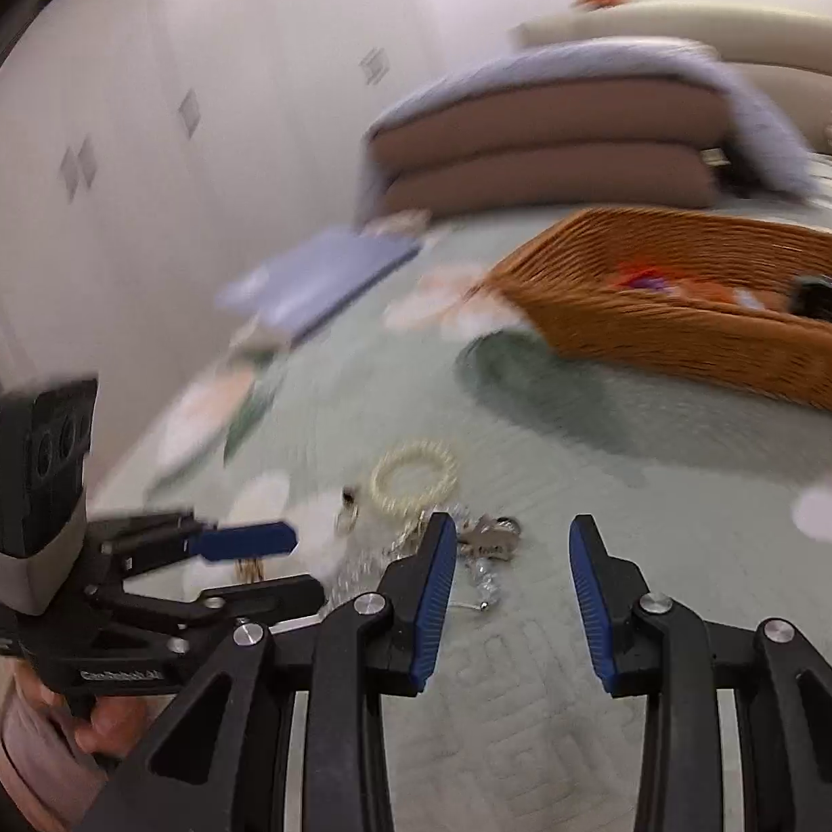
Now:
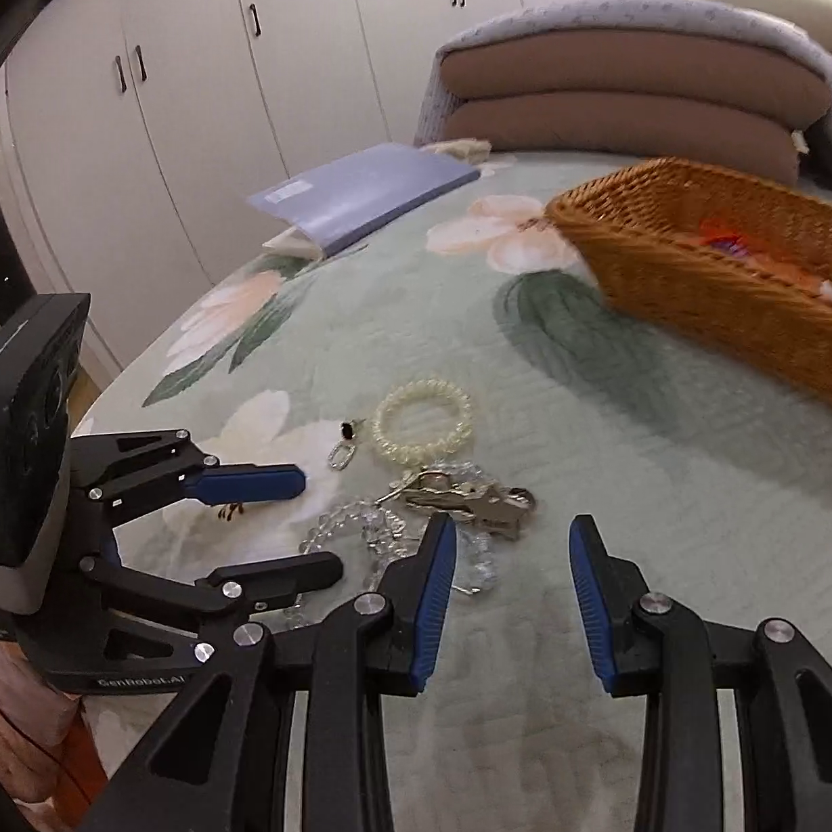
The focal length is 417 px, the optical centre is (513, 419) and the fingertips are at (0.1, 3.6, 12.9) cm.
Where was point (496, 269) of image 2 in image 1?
[452, 337]
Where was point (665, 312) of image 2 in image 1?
[603, 349]
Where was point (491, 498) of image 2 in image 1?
[482, 528]
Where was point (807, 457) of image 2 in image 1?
[749, 444]
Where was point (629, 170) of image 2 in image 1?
[555, 226]
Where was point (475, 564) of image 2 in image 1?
[478, 585]
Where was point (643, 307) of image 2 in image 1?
[584, 349]
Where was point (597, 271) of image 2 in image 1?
[540, 324]
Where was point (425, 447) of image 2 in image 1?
[419, 498]
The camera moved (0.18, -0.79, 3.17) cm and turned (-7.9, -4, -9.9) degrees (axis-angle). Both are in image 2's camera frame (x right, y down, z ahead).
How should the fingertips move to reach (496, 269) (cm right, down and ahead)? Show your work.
Same point in image 1: (452, 337)
Lens distortion: small
With the camera's turn undone = (452, 337) rotated by (7.9, 4, 9.9) degrees = (500, 269)
Disparity in x = 500 - 496 = 4 px, too small to triangulate
Estimated depth ~ 29.5 cm
Right of the camera ~ -1.3 cm
Down from the camera ~ -11.1 cm
From the fingertips = (right, down, depth) - fingertips = (-1.3, -11.1, 29.5) - (0.1, 3.6, 12.9) = (-1.4, -14.7, 16.6) cm
Would closing now pinch that exact spot? no
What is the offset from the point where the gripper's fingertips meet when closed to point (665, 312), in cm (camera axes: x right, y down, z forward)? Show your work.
Same point in image 1: (603, 349)
Lens distortion: too large to triangulate
Estimated depth ~ 20.9 cm
Right of the camera ~ 8.2 cm
Down from the camera ~ -5.8 cm
From the fingertips = (right, down, depth) - fingertips = (8.2, -5.8, 20.9) - (0.1, 3.6, 12.9) = (8.1, -9.4, 8.0) cm
Would closing now pinch that exact spot? no
